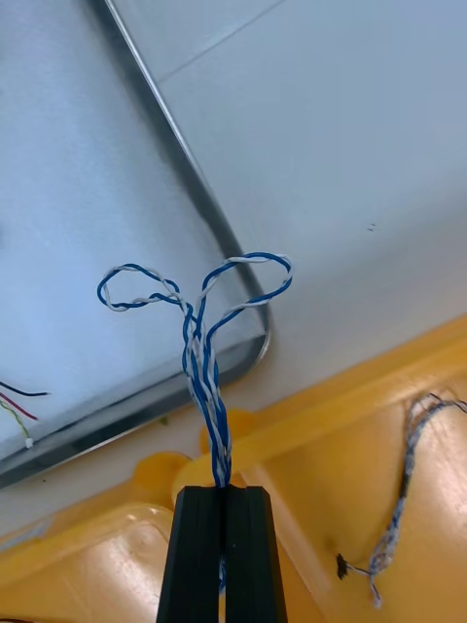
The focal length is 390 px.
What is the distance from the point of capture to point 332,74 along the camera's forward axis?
22.3 centimetres

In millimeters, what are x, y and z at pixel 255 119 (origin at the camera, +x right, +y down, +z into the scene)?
(18, -116, 231)

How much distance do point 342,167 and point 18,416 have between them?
0.28 metres

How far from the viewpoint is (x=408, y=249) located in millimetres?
238

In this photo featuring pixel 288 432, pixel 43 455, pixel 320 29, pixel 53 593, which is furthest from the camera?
pixel 53 593

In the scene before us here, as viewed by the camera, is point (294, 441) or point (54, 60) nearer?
point (294, 441)

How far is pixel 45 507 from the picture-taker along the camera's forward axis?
298 millimetres

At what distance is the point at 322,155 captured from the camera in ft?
0.76

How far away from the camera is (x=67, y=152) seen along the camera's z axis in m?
0.24

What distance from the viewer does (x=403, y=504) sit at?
10.56 inches

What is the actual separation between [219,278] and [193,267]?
19mm

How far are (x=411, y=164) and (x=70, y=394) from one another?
0.27 meters

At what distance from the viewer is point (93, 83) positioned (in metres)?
0.23

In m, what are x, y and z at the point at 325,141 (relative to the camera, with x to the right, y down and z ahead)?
(0.060, -0.102, 0.230)

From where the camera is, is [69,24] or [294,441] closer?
[294,441]

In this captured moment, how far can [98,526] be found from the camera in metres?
0.22

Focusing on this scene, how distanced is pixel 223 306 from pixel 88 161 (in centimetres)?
12.5

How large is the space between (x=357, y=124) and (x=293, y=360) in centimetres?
15.1

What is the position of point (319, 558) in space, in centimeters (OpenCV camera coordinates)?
(7.0, 18.3, 28.1)

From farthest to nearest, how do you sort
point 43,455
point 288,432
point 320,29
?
1. point 43,455
2. point 320,29
3. point 288,432

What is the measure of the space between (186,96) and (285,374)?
18.7 centimetres

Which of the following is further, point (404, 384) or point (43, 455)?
point (43, 455)

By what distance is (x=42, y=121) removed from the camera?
23.8cm
